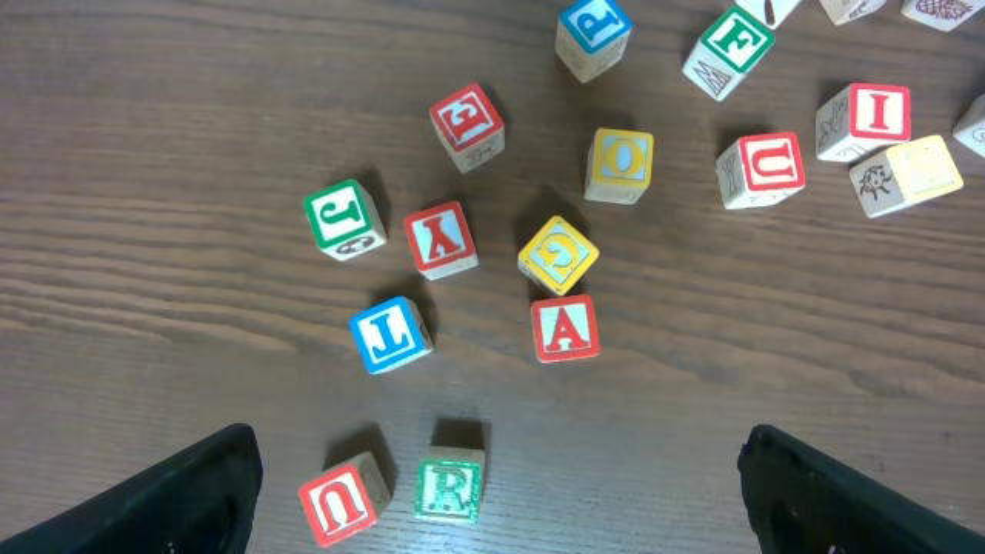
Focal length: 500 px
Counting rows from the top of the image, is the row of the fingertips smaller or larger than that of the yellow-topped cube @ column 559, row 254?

Larger.

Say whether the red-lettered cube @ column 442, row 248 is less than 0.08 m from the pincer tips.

No.

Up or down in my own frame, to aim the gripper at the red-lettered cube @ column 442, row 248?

Down.

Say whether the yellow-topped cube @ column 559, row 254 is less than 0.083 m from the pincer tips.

No.

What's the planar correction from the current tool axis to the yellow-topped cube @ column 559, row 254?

0.032 m to the right and 0.027 m down.

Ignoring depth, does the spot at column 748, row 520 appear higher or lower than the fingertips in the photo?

Lower.

